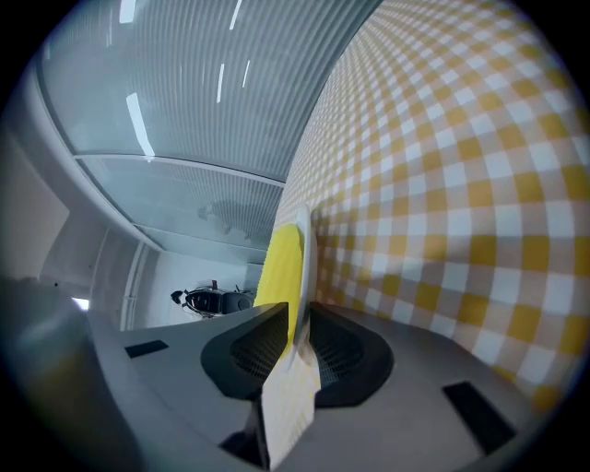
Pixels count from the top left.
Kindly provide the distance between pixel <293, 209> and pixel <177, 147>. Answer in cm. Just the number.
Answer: 68.4
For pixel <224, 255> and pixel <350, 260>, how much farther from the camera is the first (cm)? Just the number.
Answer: 188.1
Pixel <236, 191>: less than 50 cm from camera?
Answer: no
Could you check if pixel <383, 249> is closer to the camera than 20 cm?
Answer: yes
